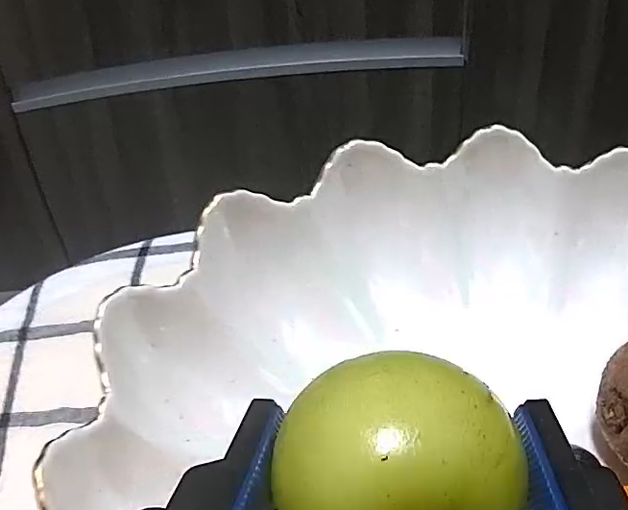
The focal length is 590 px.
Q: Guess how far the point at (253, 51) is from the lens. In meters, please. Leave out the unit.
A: 0.677
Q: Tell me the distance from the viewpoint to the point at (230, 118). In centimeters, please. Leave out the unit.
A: 72.6
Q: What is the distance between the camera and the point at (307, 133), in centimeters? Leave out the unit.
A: 74.2
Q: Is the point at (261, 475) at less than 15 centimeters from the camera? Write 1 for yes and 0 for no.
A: 1
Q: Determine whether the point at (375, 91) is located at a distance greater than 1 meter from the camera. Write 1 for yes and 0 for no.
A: 0
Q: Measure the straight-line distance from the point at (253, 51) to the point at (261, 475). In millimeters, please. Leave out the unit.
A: 649
